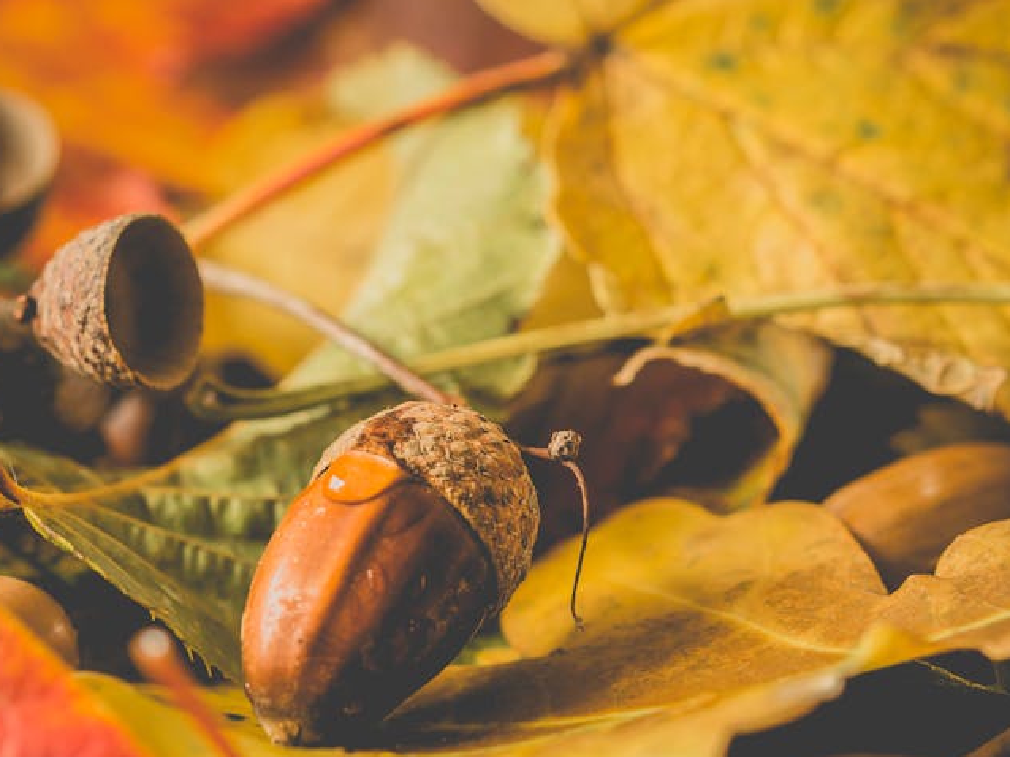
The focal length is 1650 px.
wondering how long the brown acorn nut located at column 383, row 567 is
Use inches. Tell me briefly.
Roughly 1.1 inches at its longest.
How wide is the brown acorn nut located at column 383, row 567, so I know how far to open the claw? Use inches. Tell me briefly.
Somewhere near 0.6 inches.
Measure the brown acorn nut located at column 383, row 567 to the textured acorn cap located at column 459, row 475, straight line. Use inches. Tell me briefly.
About 0.4 inches apart.
